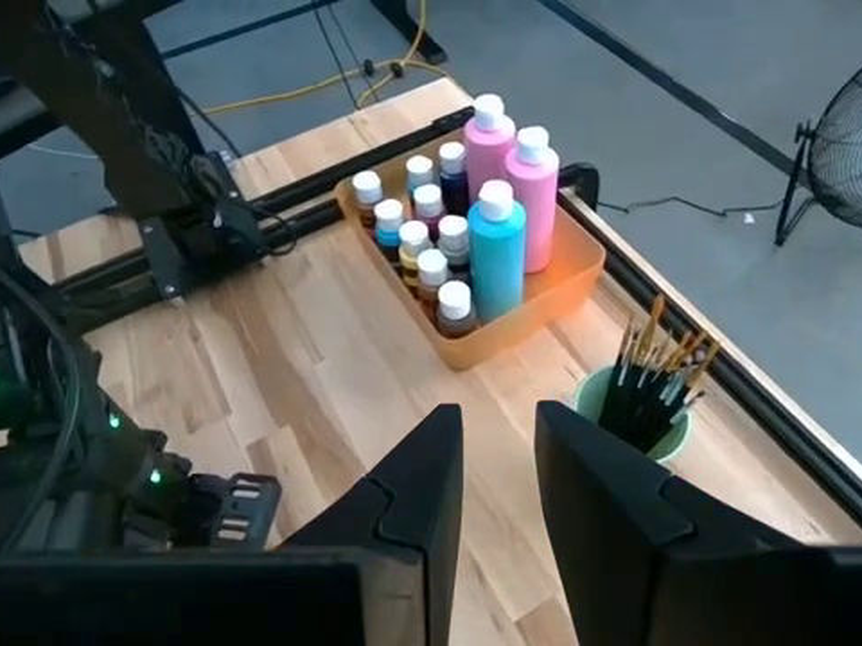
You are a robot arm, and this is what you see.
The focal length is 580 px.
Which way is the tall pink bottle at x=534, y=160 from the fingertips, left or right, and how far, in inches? right 2.6 inches
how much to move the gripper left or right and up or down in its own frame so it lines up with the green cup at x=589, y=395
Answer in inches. right 3.8 inches and down 6.0 inches
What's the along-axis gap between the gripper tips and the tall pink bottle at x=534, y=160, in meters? 0.444 meters
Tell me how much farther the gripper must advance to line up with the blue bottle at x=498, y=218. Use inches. 15.2 inches
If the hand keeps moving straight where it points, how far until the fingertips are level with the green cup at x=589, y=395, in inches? 11.8 inches
